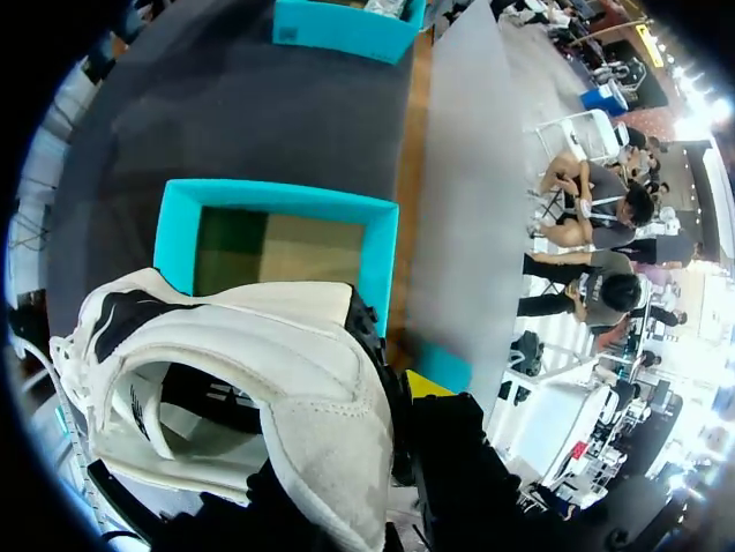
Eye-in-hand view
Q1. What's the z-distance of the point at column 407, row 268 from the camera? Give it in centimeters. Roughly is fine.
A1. 124cm

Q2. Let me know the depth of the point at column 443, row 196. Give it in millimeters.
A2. 1019mm

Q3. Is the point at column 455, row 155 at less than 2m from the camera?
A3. Yes

